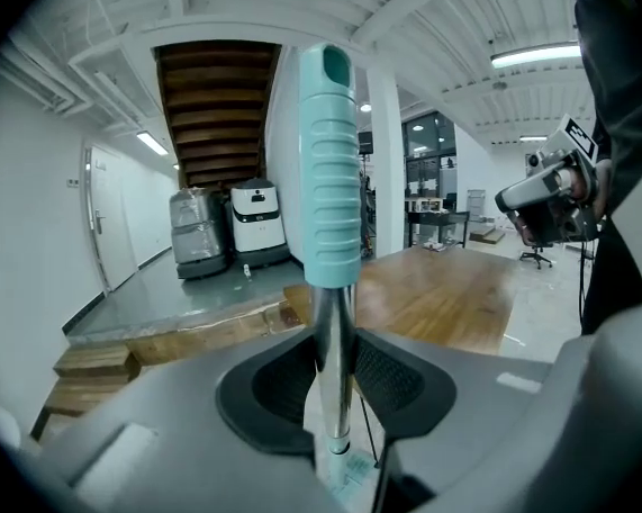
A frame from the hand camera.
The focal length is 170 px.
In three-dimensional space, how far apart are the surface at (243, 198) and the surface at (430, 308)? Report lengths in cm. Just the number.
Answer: 199.7
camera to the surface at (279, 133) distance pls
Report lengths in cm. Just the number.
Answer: 178.7
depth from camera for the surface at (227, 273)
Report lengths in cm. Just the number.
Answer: 194.4
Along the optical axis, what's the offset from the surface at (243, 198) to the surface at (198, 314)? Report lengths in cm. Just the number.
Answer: -60.7
